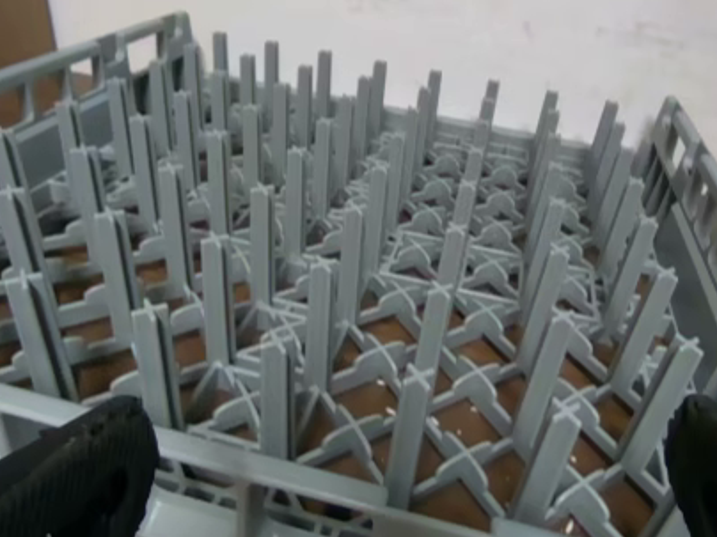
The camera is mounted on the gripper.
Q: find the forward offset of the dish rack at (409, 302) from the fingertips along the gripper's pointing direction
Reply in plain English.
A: 22.4 centimetres from the fingertips.
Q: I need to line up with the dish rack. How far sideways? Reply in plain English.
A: Best guess: 0.3 centimetres to the right.
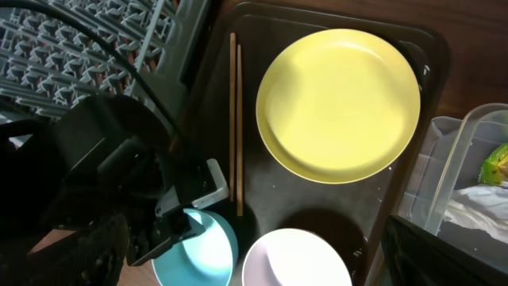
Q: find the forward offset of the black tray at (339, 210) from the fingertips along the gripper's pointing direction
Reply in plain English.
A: 17.7 centimetres from the fingertips.
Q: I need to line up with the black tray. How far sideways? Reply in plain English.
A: Best guess: 10.5 centimetres to the right.
